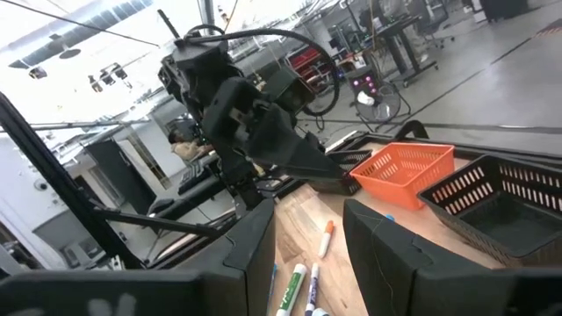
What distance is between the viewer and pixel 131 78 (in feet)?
12.51

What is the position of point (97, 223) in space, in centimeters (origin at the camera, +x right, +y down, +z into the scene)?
(-44.9, 15.6, 68.3)

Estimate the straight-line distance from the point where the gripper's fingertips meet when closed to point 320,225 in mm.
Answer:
451

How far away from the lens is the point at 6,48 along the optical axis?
335.2cm

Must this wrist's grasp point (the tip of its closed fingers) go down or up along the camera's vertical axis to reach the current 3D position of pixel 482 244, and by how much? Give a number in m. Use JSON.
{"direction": "down", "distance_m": 0.070}

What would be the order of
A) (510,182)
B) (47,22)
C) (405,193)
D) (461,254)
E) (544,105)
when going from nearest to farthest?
(461,254) → (510,182) → (405,193) → (544,105) → (47,22)

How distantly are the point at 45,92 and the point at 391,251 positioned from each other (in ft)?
15.28

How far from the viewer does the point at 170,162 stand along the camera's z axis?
3.96 m

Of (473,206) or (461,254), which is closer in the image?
(461,254)

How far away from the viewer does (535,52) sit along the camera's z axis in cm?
306.6

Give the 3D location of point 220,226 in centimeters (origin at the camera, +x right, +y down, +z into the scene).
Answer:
(-16.4, 17.9, 76.0)

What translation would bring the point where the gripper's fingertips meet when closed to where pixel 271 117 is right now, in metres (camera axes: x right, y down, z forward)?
(-0.021, -0.060, 0.175)

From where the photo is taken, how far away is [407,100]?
142.82 inches

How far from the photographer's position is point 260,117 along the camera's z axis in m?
0.28

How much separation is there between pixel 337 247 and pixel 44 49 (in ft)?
14.79

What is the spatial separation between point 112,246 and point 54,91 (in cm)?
391.6

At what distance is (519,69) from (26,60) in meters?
5.58

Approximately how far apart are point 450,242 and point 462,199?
6.4 cm

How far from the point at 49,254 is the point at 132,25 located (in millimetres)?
2981

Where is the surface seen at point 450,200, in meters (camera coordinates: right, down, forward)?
(0.220, 0.055, 0.371)

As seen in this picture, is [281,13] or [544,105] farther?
[281,13]

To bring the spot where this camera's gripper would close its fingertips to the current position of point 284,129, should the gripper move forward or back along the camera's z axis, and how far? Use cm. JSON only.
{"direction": "forward", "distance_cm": 17.3}

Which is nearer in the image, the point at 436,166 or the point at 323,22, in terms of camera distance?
the point at 436,166

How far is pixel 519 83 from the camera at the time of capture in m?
2.62

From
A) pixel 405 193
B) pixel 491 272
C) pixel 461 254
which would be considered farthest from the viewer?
pixel 405 193

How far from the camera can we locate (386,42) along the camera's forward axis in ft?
13.16

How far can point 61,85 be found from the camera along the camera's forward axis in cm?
357.4
